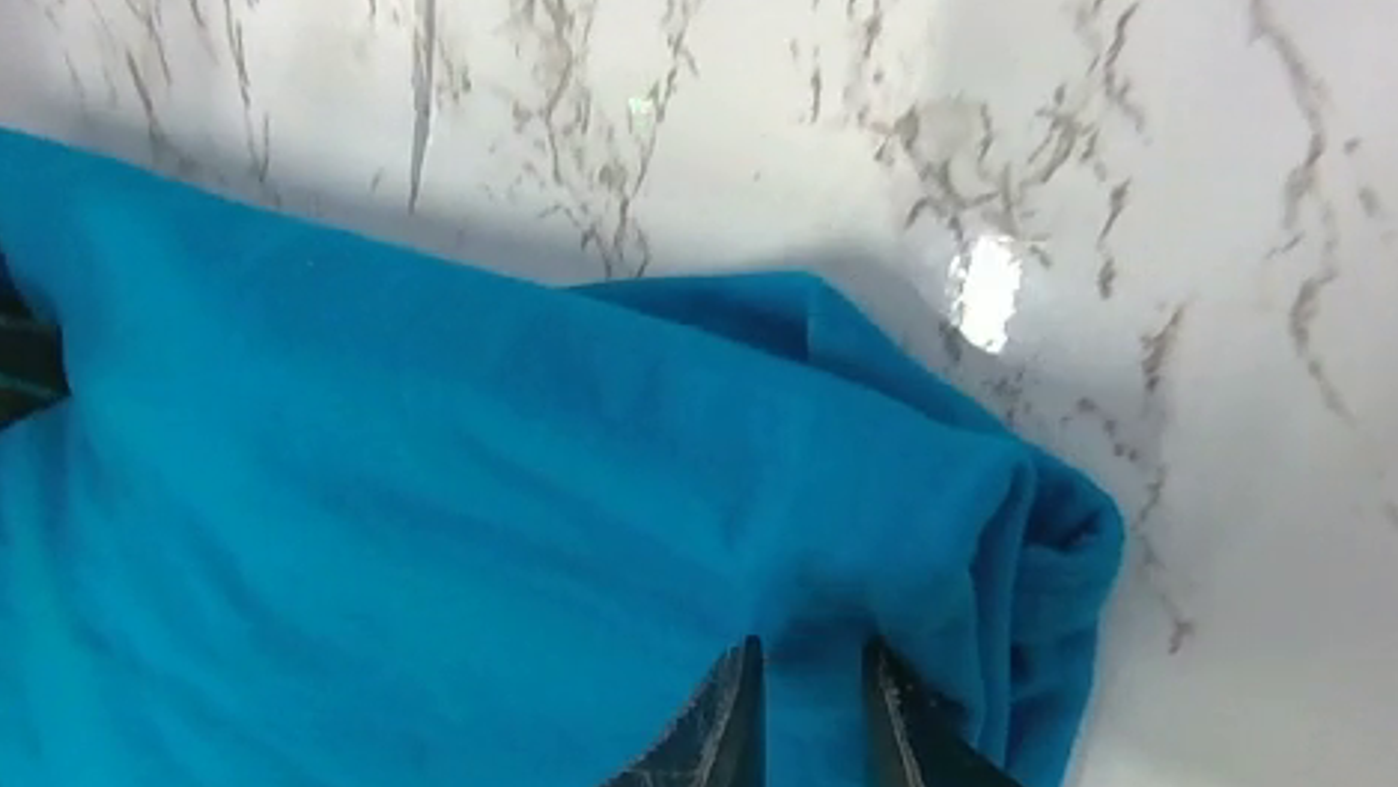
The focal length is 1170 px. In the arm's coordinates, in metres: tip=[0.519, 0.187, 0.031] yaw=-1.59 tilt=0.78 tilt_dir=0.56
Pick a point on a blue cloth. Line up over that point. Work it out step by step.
Blue cloth: at (377, 544)
Where the gripper would land: (822, 673)
Error right in the image: about -0.075 m
Error up in the image: about 0.010 m
Image right, in the arm's axes = (cos(yaw), sin(yaw)) = (cos(-1.59), sin(-1.59)) = (-0.019, -1.000)
Image up, in the arm's axes = (-sin(yaw), cos(yaw)) = (1.000, -0.019)
Move = error right * image right + error up * image up = -0.075 * (-0.019, -1.000) + 0.010 * (1.000, -0.019) = (0.011, 0.075) m
New position = tip + move = (0.519, 0.187) + (0.011, 0.075) = (0.530, 0.262) m
Distance to move = sqrt(0.011^2 + 0.075^2) = 0.076 m
Lined up before moving (within 0.02 m)? 0.076 >= 0.02, so no
